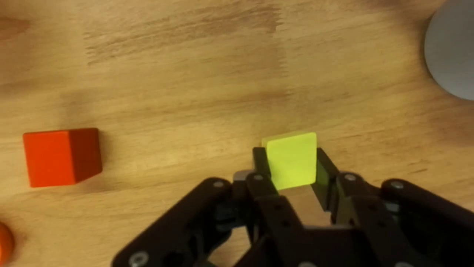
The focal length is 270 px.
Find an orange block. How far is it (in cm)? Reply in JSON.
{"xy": [61, 151], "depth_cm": 15.8}
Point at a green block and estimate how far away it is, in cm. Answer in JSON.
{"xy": [290, 147], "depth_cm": 15.6}
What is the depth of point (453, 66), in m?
0.163
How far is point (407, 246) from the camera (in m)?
0.076
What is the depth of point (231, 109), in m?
0.189
